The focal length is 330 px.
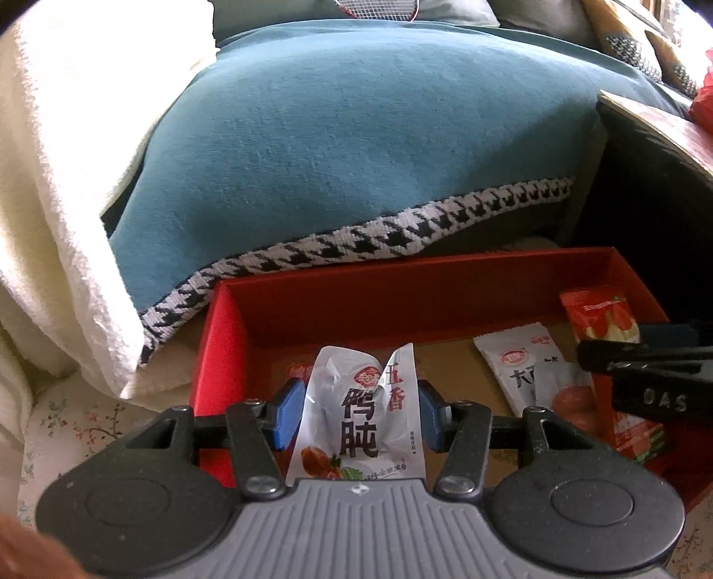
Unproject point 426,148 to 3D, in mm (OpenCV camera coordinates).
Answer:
(38, -90, 168)

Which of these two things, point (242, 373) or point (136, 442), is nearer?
point (136, 442)

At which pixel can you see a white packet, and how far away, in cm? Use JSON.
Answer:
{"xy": [530, 365], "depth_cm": 19.9}

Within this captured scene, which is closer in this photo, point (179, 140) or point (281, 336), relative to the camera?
point (179, 140)

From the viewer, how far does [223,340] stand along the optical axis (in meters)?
0.172

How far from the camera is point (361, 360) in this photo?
158 millimetres

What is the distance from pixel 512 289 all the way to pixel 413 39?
0.720 ft

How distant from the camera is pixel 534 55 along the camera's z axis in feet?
0.657

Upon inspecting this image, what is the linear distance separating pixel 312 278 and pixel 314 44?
206 mm

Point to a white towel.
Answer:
(54, 177)

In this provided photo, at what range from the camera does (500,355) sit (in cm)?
20.8

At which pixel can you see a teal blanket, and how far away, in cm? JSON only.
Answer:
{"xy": [357, 142], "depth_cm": 15.5}

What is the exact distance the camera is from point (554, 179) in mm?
227

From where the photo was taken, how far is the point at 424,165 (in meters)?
0.172

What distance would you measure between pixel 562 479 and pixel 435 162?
16.9 centimetres

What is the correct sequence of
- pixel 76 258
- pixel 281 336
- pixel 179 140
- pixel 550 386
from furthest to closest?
1. pixel 281 336
2. pixel 550 386
3. pixel 179 140
4. pixel 76 258

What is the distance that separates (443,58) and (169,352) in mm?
269

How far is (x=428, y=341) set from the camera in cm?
22.7

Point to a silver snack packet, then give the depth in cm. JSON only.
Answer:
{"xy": [357, 419], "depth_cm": 13.7}

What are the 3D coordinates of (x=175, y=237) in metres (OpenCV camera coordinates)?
(-0.096, -0.038, 0.152)

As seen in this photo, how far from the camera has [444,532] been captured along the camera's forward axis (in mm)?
47

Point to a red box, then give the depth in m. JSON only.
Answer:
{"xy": [339, 284], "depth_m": 0.191}
